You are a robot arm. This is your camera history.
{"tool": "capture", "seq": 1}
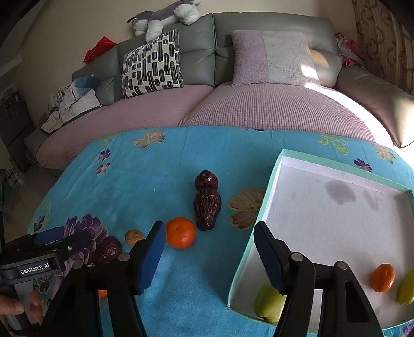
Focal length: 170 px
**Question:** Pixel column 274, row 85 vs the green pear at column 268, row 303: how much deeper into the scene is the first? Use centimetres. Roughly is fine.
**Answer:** About 49 cm

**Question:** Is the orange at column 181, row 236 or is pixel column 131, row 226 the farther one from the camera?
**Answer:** Pixel column 131, row 226

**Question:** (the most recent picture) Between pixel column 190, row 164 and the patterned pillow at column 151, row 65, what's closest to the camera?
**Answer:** Pixel column 190, row 164

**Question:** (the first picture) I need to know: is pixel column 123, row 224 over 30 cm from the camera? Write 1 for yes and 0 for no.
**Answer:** 0

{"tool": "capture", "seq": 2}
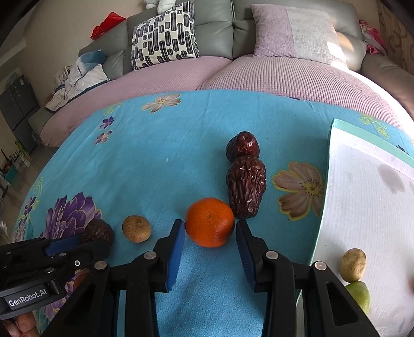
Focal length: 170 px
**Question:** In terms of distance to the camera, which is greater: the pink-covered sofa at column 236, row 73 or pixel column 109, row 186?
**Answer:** The pink-covered sofa at column 236, row 73

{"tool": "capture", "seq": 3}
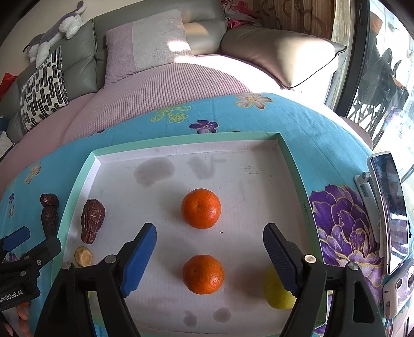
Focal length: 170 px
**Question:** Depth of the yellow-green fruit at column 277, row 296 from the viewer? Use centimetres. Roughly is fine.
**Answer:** About 9 cm

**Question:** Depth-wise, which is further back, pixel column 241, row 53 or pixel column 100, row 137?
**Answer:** Pixel column 241, row 53

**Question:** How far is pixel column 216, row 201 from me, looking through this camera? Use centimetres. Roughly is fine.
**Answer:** About 15 cm

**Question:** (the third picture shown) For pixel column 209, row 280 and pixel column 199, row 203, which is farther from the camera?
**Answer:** Pixel column 199, row 203

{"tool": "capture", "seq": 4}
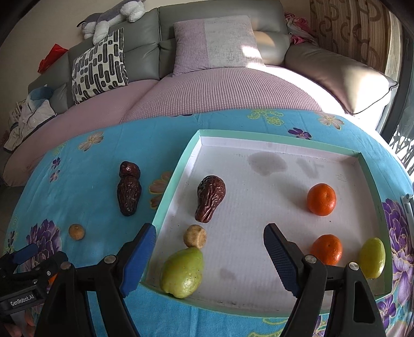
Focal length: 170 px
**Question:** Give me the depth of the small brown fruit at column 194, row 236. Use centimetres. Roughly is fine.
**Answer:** About 15 cm

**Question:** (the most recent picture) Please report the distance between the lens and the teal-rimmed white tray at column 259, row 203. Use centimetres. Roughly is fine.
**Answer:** About 19 cm

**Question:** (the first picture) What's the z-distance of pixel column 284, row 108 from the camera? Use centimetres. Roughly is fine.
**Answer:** About 42 cm

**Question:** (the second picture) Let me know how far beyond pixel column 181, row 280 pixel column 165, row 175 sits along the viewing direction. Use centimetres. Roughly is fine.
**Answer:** About 8 cm

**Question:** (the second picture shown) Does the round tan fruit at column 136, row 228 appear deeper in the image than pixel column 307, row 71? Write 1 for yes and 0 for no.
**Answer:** 0

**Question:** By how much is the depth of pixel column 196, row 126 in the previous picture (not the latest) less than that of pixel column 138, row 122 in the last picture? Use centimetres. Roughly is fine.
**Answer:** 10 cm

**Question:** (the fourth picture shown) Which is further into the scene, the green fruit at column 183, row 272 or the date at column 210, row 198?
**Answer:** The date

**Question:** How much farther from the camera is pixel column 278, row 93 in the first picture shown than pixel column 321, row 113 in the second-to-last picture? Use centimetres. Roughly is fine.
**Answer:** 22 cm

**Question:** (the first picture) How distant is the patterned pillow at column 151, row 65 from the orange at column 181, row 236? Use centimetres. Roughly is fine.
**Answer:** About 89 cm

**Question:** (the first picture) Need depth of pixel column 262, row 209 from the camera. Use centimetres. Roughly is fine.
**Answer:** About 17 cm

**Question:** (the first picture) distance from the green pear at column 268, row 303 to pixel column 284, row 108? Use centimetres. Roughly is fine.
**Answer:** About 46 cm

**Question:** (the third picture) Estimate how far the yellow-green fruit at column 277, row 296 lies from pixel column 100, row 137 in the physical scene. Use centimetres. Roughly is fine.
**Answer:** About 39 cm

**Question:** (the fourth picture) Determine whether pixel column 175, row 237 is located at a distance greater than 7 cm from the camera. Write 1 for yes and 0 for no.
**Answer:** 1

